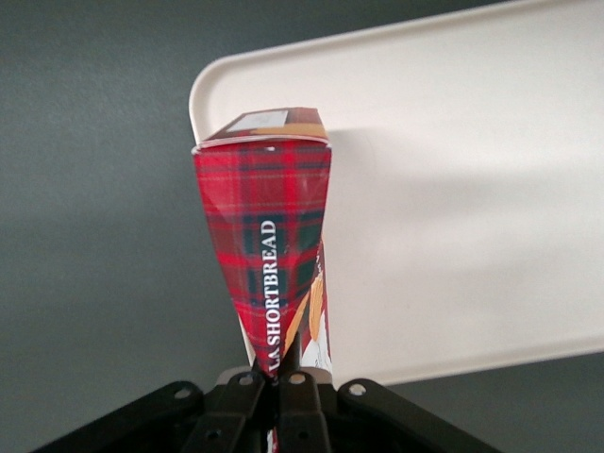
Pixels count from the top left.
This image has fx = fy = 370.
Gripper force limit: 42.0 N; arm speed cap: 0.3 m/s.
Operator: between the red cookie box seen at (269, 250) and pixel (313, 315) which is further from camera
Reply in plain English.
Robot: Pixel (313, 315) is the more distant one.
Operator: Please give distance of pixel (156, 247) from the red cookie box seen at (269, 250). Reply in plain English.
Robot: The distance is about 20.2 cm.
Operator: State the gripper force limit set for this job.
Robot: The gripper force limit is 42.0 N.
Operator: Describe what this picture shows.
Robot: A black gripper pinches a red plaid shortbread box in front of a white tray on a dark grey-green surface.
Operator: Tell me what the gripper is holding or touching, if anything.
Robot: The gripper is holding a red plaid box of shortbread.
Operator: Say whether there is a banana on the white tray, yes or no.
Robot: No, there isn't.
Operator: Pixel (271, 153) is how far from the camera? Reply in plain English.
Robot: The depth is 10.8 cm.
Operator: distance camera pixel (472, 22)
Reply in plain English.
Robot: Approximately 24.8 cm.
